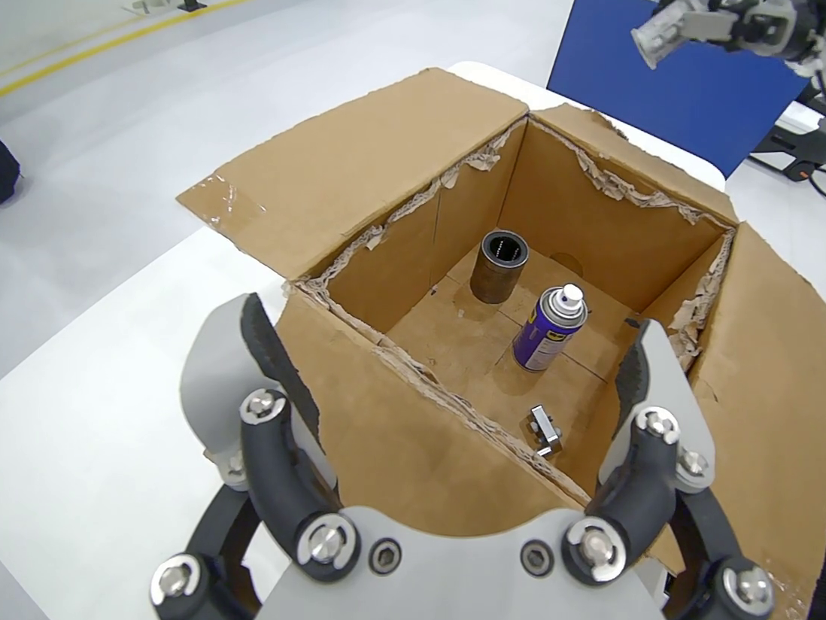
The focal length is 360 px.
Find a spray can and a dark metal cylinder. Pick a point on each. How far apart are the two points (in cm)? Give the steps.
Spray can: pixel (557, 316), depth ≈ 30.5 cm
Dark metal cylinder: pixel (504, 253), depth ≈ 39.9 cm
Difference across the image ≈ 7.5 cm
Depth difference = 39.9 - 30.5 = 9.4 cm
Total distance = √(difference across the image² + depth difference²) = √(7.5² + 9.4²) = 12.0 cm
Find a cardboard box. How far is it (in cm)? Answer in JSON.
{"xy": [373, 203], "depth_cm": 25.2}
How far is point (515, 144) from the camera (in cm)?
37.7
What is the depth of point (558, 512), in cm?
6.4
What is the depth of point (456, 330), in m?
0.393
